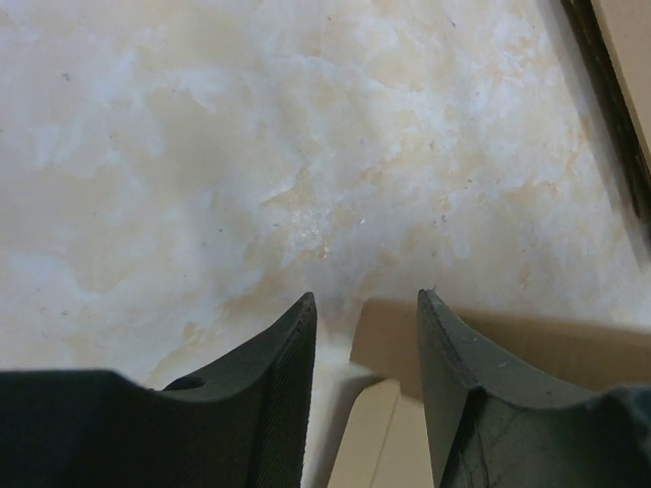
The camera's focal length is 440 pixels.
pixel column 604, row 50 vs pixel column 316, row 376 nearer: pixel column 316, row 376
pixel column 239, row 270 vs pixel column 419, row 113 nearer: pixel column 239, row 270
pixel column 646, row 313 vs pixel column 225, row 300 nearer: pixel column 225, row 300
